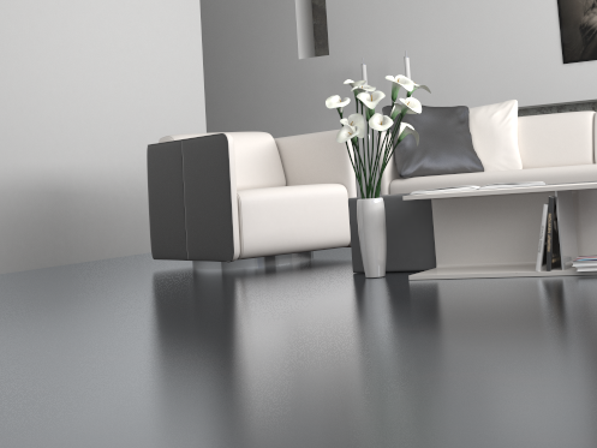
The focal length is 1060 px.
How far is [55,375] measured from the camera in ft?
8.25

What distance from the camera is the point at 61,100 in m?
6.78

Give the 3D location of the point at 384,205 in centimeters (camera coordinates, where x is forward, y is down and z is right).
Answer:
(445, -8, 36)

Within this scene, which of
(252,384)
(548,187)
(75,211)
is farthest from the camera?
(75,211)

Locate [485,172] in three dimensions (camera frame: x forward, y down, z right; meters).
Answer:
(5.84, -0.28, 1.04)

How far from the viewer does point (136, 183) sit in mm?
7377

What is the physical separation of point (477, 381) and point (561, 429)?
42 cm

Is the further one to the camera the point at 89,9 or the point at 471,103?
the point at 471,103

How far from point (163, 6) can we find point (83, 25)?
2.86 feet

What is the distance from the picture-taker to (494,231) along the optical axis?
418cm

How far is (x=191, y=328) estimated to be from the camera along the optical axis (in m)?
3.15

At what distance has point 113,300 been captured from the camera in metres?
4.18

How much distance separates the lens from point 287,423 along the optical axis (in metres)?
1.81

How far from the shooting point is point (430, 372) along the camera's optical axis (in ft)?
7.05

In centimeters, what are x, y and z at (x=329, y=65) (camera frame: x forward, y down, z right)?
(907, -136, 26)

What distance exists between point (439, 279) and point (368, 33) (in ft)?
17.0

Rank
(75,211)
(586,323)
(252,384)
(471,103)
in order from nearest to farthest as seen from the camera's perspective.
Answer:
1. (252,384)
2. (586,323)
3. (75,211)
4. (471,103)

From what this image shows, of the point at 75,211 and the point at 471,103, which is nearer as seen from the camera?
the point at 75,211

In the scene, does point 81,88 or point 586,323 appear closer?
point 586,323

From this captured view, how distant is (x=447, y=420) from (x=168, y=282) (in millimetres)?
3194

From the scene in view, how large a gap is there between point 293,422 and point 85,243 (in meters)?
5.32

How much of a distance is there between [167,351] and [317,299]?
985 millimetres

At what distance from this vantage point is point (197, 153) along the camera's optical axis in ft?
17.5
